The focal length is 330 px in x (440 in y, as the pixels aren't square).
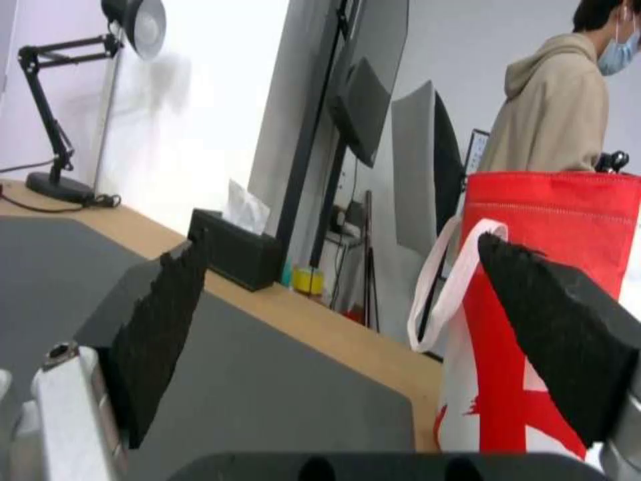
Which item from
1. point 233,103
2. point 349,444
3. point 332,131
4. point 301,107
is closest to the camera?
point 349,444

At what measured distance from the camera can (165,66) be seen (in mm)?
1010

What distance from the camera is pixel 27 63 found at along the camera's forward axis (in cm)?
85.8

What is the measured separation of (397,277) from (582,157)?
2.167 meters

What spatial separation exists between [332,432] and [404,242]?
5.807 ft

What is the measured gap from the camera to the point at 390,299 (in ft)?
10.175

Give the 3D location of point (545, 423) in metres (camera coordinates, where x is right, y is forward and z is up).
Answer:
(0.175, 0.255, -0.106)

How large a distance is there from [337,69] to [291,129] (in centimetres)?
32.7

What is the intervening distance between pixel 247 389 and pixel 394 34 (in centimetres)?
126.5

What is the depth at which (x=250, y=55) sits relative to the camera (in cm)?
93.7

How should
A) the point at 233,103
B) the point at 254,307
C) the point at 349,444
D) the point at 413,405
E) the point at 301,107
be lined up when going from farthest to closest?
1. the point at 301,107
2. the point at 233,103
3. the point at 254,307
4. the point at 413,405
5. the point at 349,444

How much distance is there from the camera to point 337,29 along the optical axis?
3.300ft

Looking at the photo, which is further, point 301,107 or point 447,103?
point 447,103

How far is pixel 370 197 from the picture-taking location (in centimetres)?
299.7

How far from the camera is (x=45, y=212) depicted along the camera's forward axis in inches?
28.35

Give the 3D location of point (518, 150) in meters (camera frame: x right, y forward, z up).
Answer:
(0.668, 1.110, 0.234)

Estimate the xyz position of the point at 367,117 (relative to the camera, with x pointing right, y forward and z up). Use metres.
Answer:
(0.169, 1.221, 0.348)

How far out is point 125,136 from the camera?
1.051 meters

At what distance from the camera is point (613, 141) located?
8.365ft

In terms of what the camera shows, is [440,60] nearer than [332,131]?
No

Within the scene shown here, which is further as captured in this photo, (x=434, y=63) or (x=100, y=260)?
(x=434, y=63)

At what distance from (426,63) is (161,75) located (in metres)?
2.589

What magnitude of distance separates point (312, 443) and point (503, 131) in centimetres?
116.0
